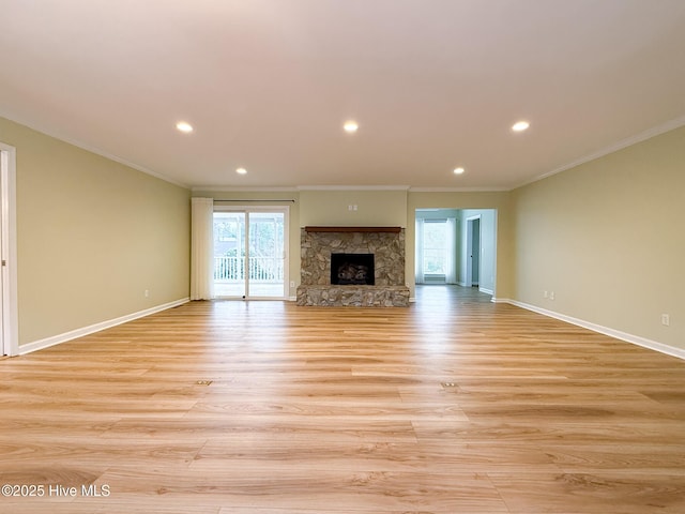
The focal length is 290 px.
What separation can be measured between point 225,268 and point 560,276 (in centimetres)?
644

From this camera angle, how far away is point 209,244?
6.16m

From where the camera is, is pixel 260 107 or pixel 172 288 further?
pixel 172 288

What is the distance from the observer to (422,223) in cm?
941

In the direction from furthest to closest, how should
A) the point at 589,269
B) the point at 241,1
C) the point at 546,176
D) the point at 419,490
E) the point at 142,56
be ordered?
1. the point at 546,176
2. the point at 589,269
3. the point at 142,56
4. the point at 241,1
5. the point at 419,490

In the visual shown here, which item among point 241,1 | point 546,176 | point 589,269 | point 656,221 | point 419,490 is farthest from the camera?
point 546,176

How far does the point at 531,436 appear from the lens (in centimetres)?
169

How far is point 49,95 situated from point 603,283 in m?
6.38

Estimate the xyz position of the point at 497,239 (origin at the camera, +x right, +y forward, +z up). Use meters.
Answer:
(3.30, 6.22, 0.38)

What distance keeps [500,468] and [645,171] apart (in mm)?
3880

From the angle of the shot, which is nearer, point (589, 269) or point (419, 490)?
point (419, 490)

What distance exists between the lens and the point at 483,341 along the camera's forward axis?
11.5 ft

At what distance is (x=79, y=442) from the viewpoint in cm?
160

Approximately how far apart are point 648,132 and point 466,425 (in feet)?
12.7

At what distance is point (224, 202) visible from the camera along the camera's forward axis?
6.27 metres

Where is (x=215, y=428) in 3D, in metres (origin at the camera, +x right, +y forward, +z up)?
(-0.75, 1.73, -1.02)

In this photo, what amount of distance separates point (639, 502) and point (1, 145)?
5.22m

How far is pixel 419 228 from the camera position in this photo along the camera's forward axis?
9430 mm

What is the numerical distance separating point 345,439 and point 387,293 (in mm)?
4156

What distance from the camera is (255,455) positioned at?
1505 millimetres

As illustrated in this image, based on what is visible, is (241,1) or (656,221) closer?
(241,1)

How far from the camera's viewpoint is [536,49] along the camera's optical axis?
1.87 meters

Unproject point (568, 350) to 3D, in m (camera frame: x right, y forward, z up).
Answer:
(2.47, 3.18, -1.02)
